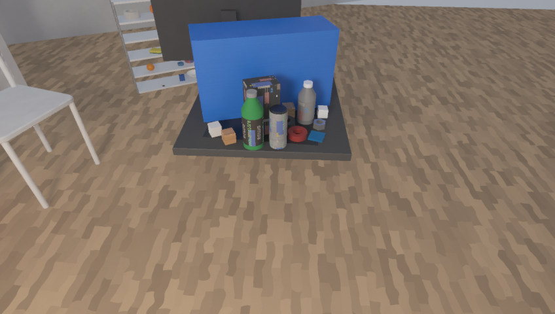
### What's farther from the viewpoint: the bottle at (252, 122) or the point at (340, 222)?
the point at (340, 222)

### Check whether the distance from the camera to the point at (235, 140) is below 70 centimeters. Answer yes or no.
no

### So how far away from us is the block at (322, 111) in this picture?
approx. 111.5 centimeters

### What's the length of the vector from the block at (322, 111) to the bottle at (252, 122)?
approx. 30.4 centimeters

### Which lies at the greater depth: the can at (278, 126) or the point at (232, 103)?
the point at (232, 103)

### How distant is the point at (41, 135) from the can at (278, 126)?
approx. 181.6 centimeters

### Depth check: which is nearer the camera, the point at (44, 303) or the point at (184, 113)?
the point at (44, 303)

